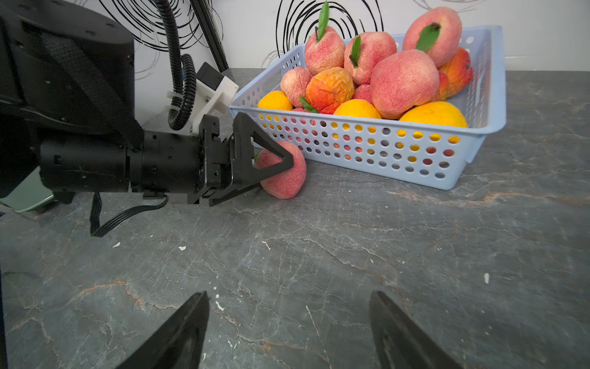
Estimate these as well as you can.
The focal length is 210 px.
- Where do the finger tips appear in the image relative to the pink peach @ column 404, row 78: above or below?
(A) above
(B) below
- B
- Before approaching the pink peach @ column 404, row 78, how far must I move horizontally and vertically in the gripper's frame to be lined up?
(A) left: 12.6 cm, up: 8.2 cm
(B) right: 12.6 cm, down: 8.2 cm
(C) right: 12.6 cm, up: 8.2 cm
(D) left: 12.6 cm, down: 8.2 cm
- C
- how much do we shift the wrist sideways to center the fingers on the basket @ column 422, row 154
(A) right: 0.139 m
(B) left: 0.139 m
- A
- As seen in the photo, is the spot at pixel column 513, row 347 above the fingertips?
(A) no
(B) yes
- A
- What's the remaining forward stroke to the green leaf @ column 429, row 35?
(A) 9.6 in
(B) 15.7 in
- A
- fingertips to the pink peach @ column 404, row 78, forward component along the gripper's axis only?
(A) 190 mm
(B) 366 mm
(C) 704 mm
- A
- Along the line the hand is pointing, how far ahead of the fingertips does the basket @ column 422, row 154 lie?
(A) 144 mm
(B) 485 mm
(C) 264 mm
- A
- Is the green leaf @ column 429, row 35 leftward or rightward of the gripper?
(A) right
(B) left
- A
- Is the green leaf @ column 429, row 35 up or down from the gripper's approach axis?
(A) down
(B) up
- B
